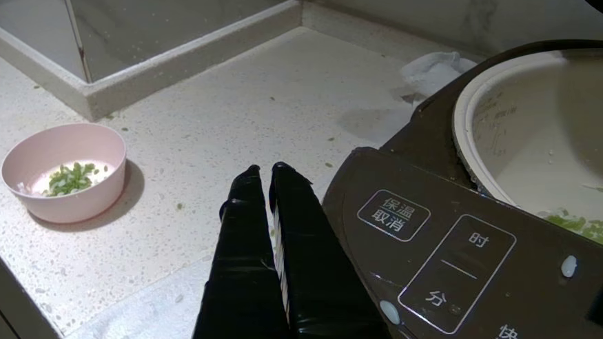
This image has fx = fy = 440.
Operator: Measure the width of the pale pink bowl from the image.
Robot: About 12.3 cm
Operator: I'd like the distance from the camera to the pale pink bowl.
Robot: About 48.1 cm
